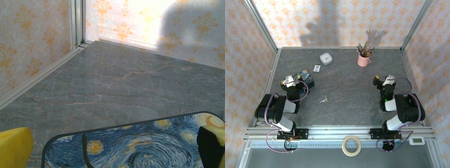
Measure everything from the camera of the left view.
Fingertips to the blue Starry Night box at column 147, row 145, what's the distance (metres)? About 0.057 m.
